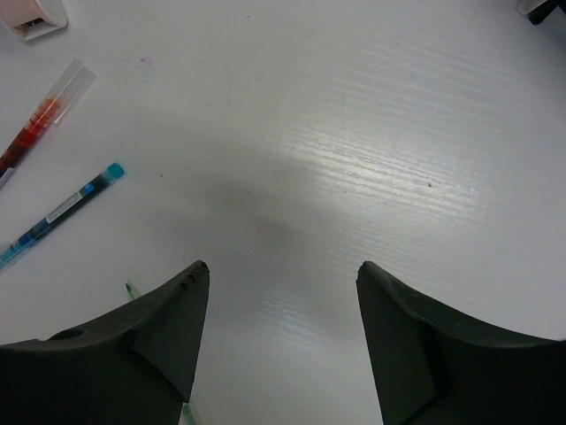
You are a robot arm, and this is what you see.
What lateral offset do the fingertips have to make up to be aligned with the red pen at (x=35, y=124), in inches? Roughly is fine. Estimate: 6 in left.
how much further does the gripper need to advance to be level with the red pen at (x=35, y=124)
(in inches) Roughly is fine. 4 in more.
